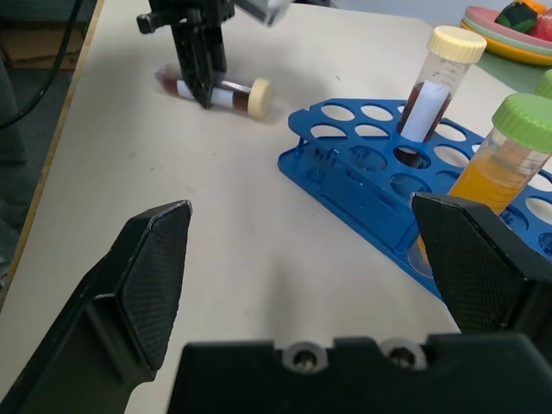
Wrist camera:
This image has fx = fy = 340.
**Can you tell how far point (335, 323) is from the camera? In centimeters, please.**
18.1 centimeters.

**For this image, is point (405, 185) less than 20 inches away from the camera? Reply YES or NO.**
YES

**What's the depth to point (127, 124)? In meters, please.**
0.272 meters from the camera.

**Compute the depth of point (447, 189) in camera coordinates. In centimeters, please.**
22.4 centimeters from the camera.

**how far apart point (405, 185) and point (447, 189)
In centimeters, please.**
Just about 2.8 centimeters.

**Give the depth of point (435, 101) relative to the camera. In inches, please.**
Somewhere near 9.2 inches.

